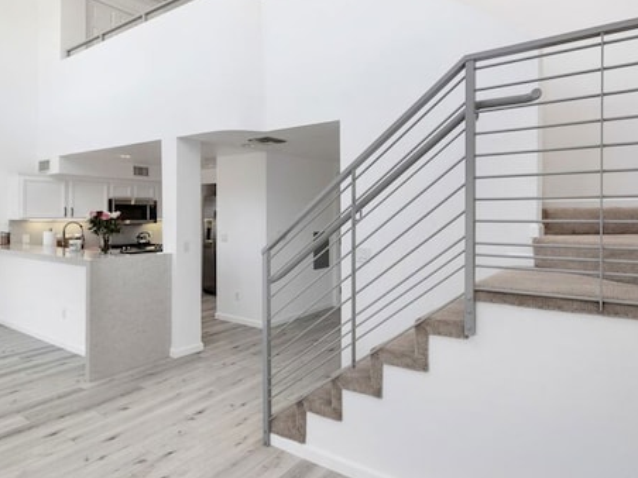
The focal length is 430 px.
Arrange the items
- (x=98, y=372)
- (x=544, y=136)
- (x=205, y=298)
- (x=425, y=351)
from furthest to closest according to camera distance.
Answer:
(x=205, y=298)
(x=98, y=372)
(x=544, y=136)
(x=425, y=351)

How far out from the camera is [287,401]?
11.6 ft

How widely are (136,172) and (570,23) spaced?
6269 millimetres

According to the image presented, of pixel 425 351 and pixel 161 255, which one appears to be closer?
pixel 425 351

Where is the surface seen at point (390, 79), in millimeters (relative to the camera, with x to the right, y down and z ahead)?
(568, -1269, 3353)

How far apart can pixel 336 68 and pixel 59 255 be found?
3398 mm

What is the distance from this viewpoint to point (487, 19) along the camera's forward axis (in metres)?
2.95

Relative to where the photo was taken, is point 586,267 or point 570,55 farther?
point 570,55

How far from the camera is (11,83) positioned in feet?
20.4

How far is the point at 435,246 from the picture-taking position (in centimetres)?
326

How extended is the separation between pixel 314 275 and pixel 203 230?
244 centimetres

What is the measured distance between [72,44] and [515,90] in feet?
20.4

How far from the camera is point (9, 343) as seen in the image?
524 cm

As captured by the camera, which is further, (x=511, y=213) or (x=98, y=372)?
(x=98, y=372)

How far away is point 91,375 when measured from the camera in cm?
403

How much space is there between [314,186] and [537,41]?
4.69 meters

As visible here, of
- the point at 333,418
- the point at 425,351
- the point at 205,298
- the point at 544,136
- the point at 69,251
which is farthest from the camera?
the point at 205,298

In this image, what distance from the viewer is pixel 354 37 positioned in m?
3.52

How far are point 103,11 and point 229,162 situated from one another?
10.9ft

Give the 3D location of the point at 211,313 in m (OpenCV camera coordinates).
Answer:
(-1.60, 1.10, 6.59)

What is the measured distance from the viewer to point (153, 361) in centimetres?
452

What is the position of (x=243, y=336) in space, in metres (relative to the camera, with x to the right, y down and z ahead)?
(-0.91, 1.18, 5.40)

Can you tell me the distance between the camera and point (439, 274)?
10.7 ft
